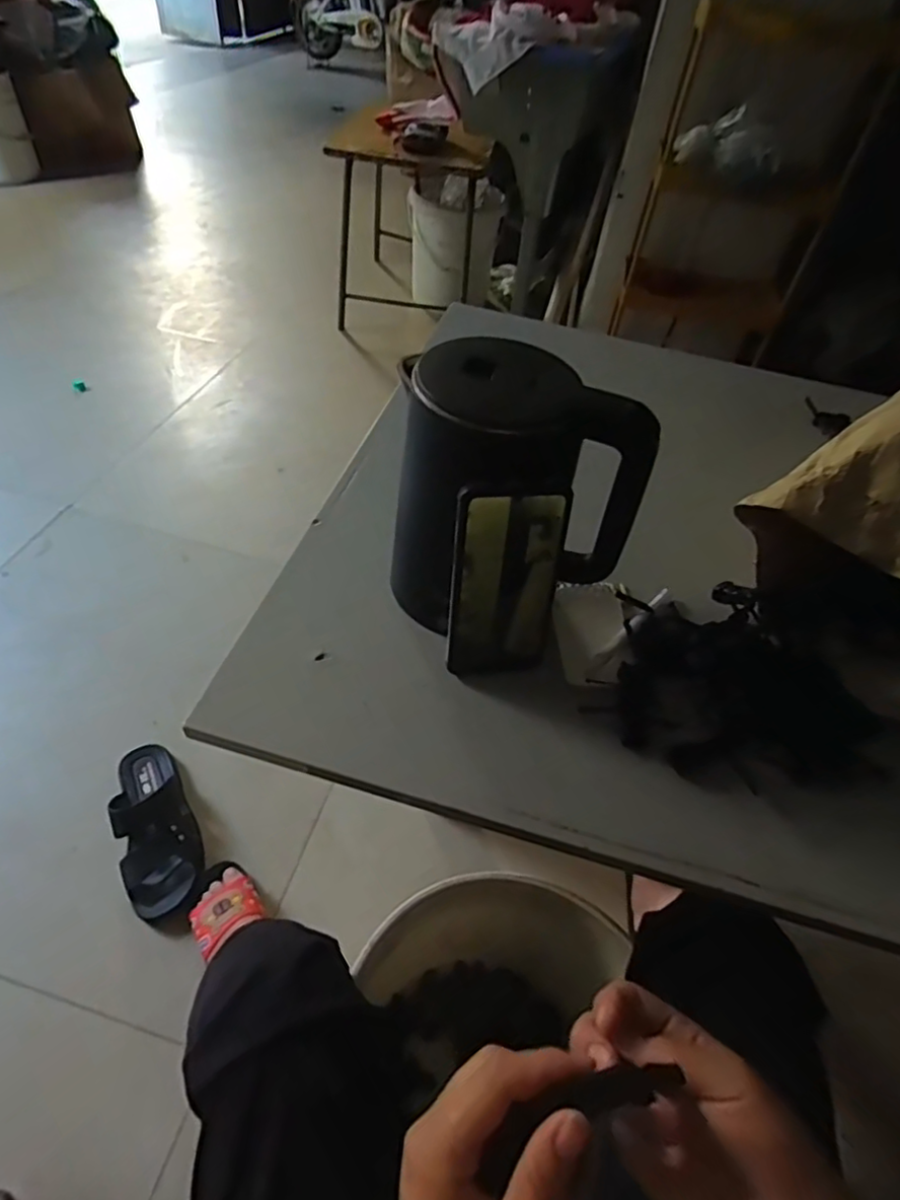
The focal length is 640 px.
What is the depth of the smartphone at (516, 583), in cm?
47.3
